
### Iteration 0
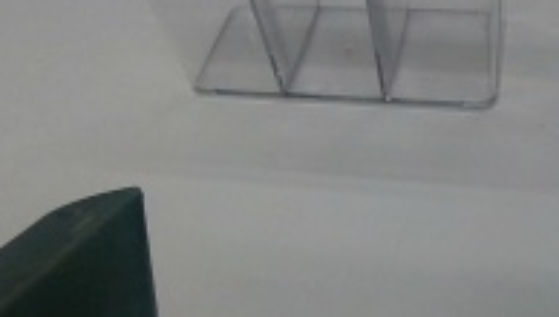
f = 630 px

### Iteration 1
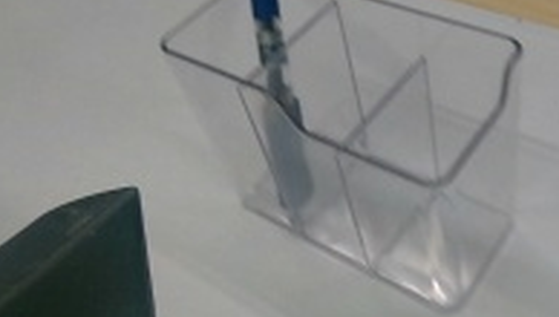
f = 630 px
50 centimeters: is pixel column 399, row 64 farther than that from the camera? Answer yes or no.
no

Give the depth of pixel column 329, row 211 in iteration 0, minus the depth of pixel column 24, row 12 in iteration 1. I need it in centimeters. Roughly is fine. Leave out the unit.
-29

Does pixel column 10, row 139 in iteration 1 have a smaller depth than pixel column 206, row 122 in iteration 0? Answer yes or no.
no

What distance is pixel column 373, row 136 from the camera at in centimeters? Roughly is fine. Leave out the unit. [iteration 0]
24

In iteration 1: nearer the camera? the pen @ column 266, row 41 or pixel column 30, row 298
pixel column 30, row 298

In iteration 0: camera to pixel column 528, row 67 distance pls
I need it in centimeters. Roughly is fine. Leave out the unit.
24

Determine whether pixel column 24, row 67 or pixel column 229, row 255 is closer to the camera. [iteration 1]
pixel column 229, row 255

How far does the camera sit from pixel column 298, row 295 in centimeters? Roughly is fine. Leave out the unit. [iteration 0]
20

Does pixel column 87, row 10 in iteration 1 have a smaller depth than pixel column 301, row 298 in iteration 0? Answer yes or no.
no

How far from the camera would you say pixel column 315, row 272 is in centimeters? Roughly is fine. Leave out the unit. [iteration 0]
21

